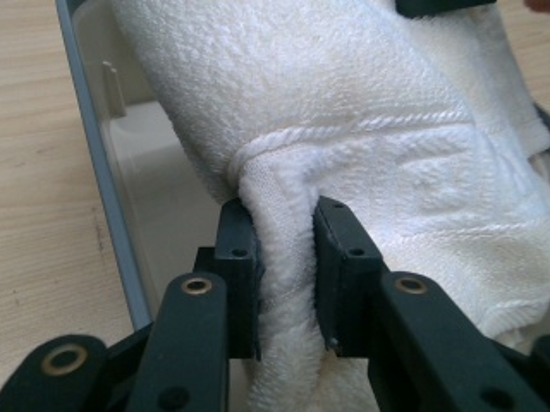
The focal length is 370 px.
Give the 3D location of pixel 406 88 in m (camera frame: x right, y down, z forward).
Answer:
(0.037, -0.033, 0.108)

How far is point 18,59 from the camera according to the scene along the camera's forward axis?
0.272m

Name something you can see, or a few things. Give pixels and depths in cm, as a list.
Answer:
- towel [284, 249]: 9.1 cm

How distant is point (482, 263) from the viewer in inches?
4.85

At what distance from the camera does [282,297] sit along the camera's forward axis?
91mm

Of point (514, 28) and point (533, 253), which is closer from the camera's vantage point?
point (533, 253)

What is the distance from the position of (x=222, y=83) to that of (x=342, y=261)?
0.053 m

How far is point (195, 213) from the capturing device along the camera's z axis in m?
0.219

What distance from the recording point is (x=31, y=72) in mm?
266

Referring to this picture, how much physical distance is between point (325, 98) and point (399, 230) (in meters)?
0.047

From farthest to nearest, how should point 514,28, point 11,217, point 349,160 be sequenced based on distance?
point 514,28
point 11,217
point 349,160

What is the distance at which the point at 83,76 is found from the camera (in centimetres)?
14.3

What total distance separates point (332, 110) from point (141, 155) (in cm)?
16.9

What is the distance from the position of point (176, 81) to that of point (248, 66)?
0.019 meters

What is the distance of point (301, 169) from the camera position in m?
0.097

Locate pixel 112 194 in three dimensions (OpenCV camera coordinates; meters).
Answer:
(-0.051, -0.003, 0.113)

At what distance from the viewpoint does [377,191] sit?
11.3cm

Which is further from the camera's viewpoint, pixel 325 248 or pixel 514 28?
pixel 514 28
